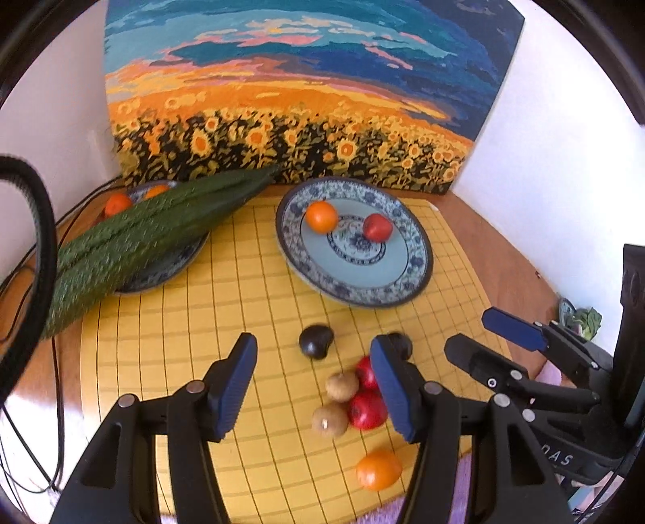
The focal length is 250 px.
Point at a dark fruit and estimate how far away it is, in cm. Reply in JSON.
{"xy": [315, 342], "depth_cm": 17.7}
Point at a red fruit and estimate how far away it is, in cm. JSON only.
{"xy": [378, 227], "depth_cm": 24.5}
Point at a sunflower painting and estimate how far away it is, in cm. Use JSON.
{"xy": [306, 101], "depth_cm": 21.4}
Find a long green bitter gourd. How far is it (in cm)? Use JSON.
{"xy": [141, 246], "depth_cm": 15.6}
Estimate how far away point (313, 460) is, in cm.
14.7
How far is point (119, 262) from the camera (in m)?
0.146
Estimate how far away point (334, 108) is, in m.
0.226
